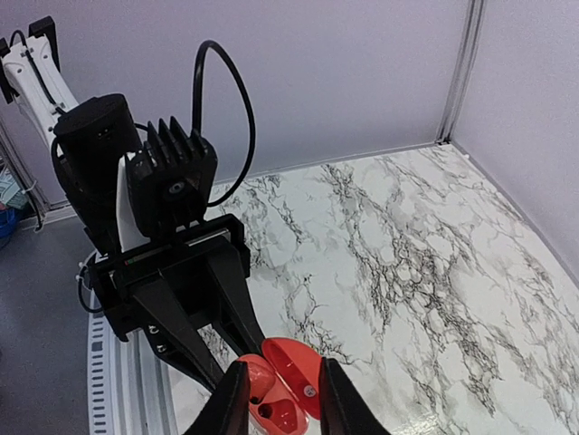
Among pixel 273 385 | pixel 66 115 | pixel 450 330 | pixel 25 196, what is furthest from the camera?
pixel 25 196

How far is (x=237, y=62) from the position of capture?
50.9 cm

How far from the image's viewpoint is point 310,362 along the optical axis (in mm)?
129

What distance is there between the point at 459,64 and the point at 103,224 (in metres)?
0.795

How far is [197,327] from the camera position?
0.647 feet

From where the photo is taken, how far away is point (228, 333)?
18.3cm

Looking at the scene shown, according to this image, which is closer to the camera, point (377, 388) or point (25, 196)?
point (377, 388)

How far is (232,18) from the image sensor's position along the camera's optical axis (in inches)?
17.76

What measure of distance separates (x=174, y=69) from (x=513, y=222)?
2.342 feet

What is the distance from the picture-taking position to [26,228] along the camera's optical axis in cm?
53.5

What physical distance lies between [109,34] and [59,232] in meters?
0.392

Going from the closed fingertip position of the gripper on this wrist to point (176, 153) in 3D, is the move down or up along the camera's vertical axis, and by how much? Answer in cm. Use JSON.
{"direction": "up", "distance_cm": 7.5}

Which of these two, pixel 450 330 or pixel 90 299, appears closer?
pixel 450 330

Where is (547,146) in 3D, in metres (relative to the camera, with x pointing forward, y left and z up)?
(0.459, -0.535, 0.139)

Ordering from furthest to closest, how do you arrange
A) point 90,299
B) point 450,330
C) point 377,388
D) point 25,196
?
1. point 25,196
2. point 90,299
3. point 450,330
4. point 377,388

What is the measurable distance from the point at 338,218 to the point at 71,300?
0.478 metres

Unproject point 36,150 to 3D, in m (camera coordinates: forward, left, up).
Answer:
(0.482, 0.490, 0.129)

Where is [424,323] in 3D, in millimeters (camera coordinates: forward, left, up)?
(392, -202, -153)

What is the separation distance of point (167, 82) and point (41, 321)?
467 mm

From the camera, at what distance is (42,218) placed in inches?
21.65

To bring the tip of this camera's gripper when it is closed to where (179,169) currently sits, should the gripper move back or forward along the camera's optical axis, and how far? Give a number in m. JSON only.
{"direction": "forward", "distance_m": 0.020}

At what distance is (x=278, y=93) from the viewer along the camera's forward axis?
57.5 cm

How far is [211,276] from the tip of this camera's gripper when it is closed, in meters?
0.084

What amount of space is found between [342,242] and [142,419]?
39.5 centimetres

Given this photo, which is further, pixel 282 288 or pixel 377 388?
pixel 282 288

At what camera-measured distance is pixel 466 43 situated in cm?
57.3

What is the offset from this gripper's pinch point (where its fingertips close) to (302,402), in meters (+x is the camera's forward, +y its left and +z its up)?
(0.032, -0.008, -0.034)
